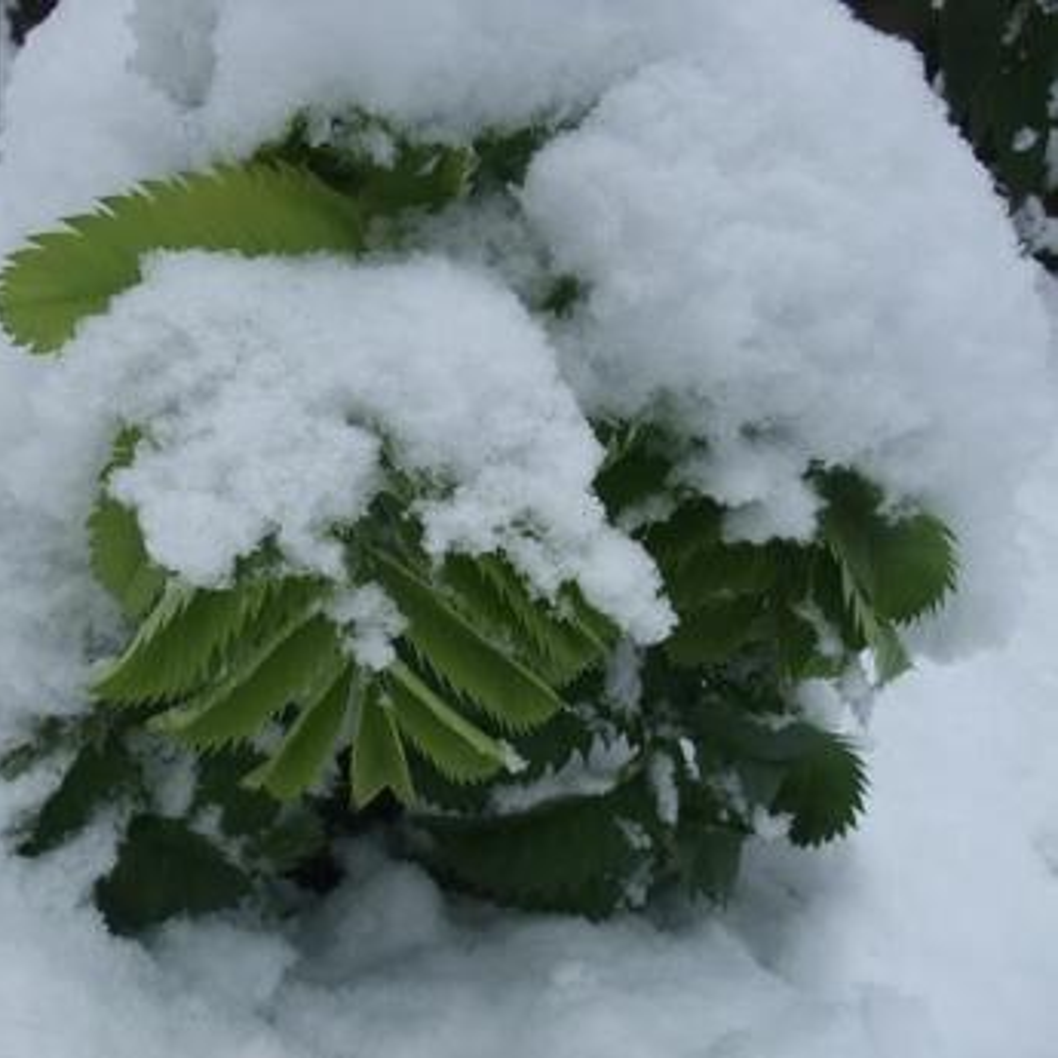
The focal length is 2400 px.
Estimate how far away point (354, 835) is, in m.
1.34
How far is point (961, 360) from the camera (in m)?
1.16
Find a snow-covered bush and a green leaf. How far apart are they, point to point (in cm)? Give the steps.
Snow-covered bush: at (430, 553), depth ≈ 104.6 cm
Green leaf: at (154, 225), depth ≈ 109.7 cm
Difference across the image ≈ 19.5 cm
Depth difference = 109.7 - 104.6 = 5.1 cm
Total distance = √(difference across the image² + depth difference²) = √(19.5² + 5.1²) = 20.2 cm
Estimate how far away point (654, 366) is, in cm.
113.0
